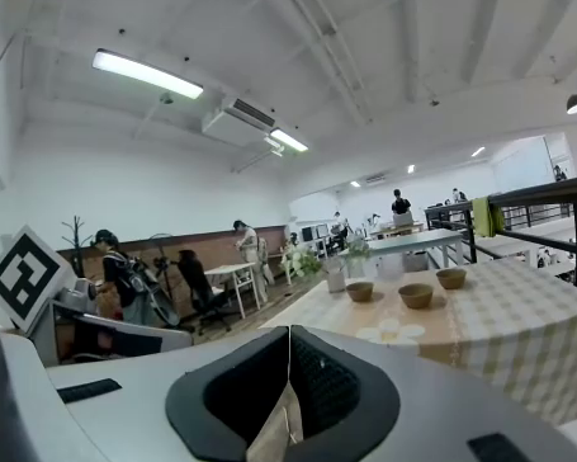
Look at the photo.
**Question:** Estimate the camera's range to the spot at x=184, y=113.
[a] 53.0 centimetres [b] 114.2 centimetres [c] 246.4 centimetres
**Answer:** c

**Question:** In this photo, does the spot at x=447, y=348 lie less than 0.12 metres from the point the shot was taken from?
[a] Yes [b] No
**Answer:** b

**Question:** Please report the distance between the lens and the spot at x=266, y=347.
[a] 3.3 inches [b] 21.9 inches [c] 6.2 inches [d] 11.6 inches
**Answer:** a

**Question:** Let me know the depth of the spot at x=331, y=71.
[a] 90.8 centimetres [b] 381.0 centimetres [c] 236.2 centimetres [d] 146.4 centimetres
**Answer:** c

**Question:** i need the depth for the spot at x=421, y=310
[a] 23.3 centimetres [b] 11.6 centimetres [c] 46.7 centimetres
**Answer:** c

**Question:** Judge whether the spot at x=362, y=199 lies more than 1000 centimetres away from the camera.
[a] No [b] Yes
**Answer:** a

